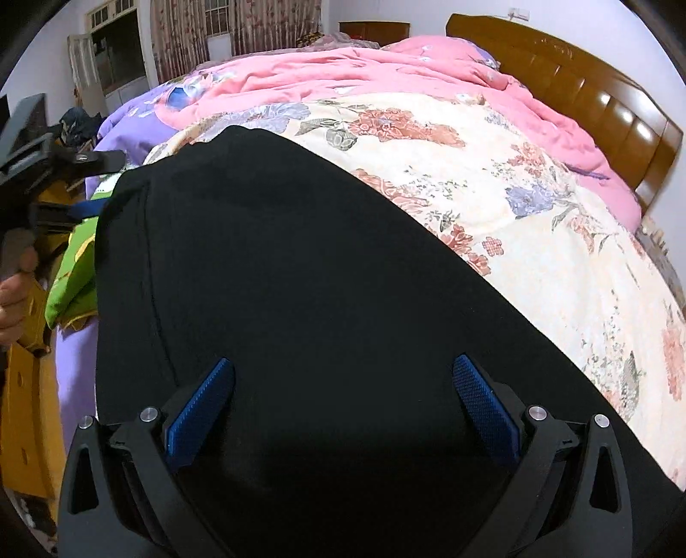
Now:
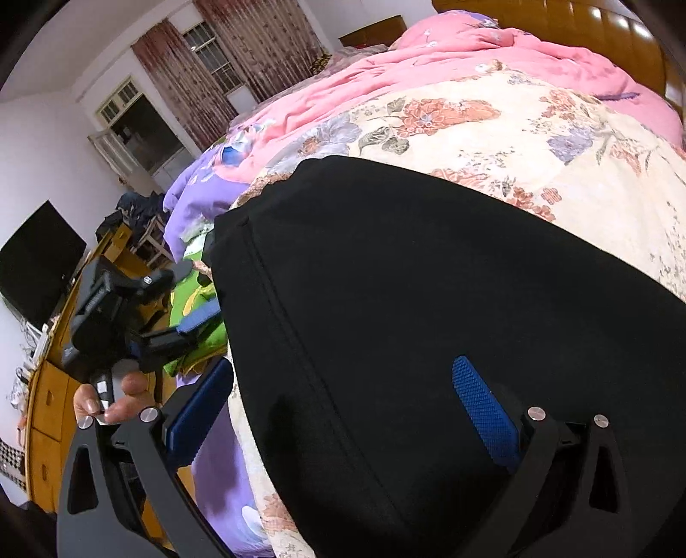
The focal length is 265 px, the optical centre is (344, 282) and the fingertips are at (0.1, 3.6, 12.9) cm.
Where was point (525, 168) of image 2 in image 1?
[473, 207]
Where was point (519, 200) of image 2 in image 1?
[456, 240]
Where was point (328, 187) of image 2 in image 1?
[247, 161]
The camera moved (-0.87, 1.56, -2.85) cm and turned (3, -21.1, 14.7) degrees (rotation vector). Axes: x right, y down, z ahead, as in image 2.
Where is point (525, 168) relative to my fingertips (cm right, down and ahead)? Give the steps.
Match in image 1: (473, 207)
Lens distortion: too large to triangulate
Depth ~ 18.3 cm
Right of the camera ~ 16.4 cm
Down from the camera ~ -10.4 cm
Offset = (right, down, depth) - fingertips = (16.4, -10.4, 18.3) - (0.1, 3.6, 12.9) = (16.3, -14.0, 5.4) cm
If I closed now, would that point be between the fingertips? no
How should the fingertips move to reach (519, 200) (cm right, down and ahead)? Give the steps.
Match in image 1: (456, 240)
Lens distortion: too large to triangulate
Depth ~ 16.7 cm
Right of the camera ~ 13.7 cm
Down from the camera ~ -6.5 cm
Offset = (right, down, depth) - fingertips = (13.7, -6.5, 16.7) - (0.1, 3.6, 12.9) = (13.6, -10.1, 3.8) cm
If I closed now, would that point be between the fingertips? no
